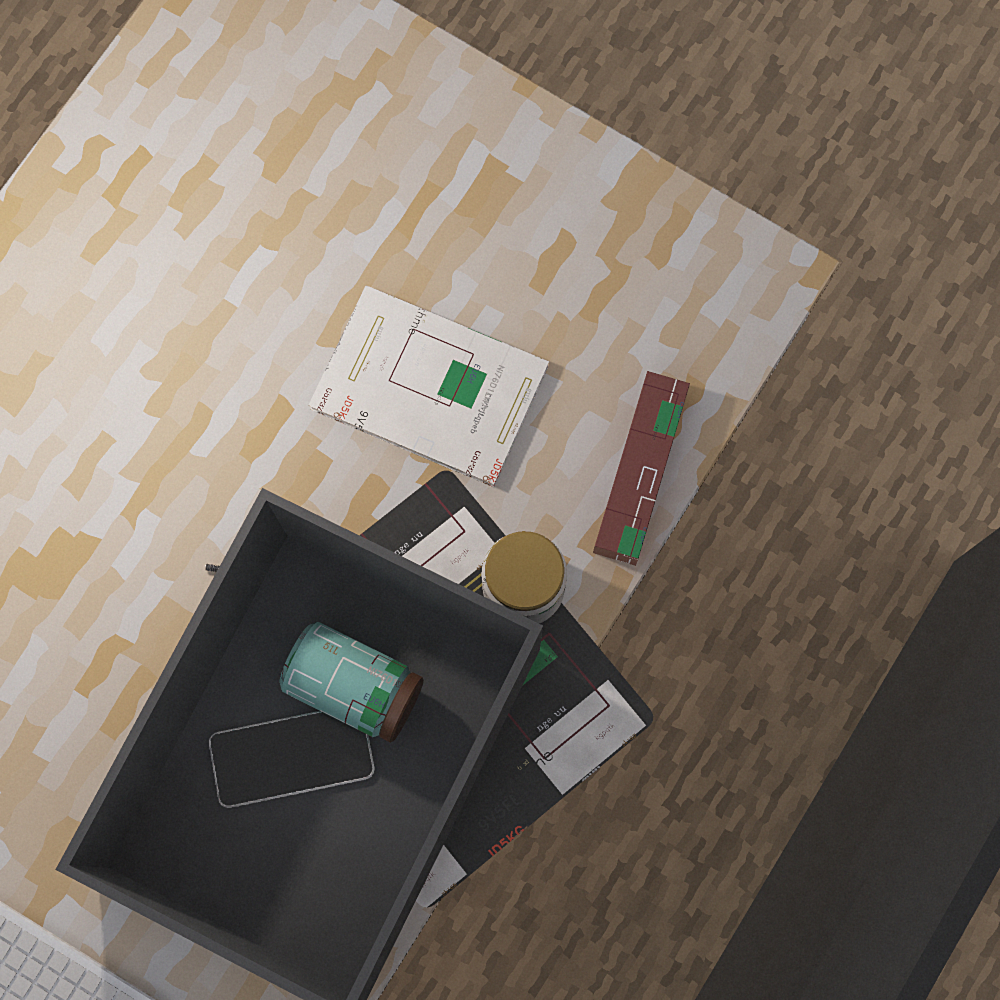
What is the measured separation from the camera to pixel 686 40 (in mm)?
2801

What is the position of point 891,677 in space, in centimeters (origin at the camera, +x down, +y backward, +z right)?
(25.6, -250.7, 56.6)

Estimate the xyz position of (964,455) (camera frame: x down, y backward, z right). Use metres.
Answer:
(-0.068, -2.646, 0.708)

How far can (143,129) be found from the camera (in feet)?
6.33

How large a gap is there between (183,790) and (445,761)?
0.879ft

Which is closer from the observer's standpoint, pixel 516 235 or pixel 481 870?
pixel 516 235

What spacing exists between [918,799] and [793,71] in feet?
4.66

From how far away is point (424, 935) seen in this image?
2490 millimetres

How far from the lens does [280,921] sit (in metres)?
1.74

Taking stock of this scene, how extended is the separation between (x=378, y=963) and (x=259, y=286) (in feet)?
2.41

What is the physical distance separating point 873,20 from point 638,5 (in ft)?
1.25

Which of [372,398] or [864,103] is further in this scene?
[864,103]

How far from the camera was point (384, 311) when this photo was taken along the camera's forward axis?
1865mm

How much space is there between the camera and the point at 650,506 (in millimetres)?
1795

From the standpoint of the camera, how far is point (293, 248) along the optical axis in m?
1.90

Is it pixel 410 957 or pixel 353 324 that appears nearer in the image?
pixel 353 324

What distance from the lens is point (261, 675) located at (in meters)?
1.79
